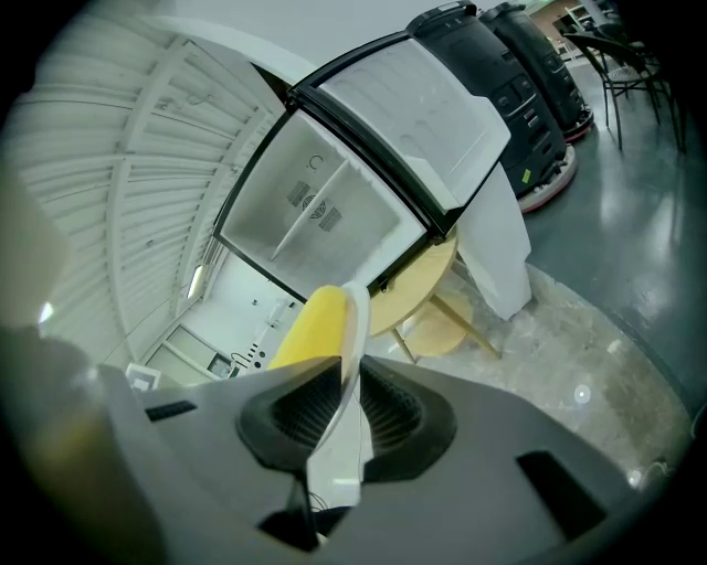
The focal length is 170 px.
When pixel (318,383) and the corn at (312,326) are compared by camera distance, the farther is the corn at (312,326).
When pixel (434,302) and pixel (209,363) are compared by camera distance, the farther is pixel (209,363).
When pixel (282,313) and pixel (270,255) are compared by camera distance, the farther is pixel (282,313).
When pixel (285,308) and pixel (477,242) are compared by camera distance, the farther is pixel (285,308).
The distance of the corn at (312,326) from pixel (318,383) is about 55 millimeters.
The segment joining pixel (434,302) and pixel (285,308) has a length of 4643 millimeters.
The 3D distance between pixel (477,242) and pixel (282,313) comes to 4977 millimeters.
